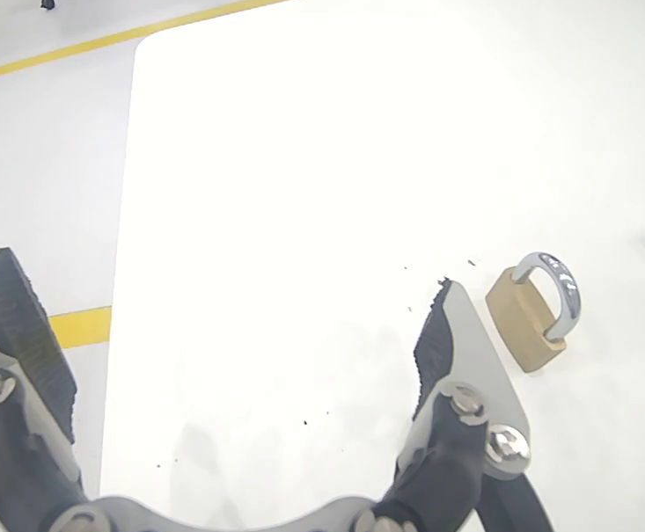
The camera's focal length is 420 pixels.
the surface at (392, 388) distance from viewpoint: 228 mm
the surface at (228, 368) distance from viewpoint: 236 mm
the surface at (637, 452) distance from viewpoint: 210 mm
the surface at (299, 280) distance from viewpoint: 266 mm
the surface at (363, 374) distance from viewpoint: 233 mm
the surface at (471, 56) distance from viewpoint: 379 mm
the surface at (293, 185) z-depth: 311 mm
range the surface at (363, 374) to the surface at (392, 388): 16 mm
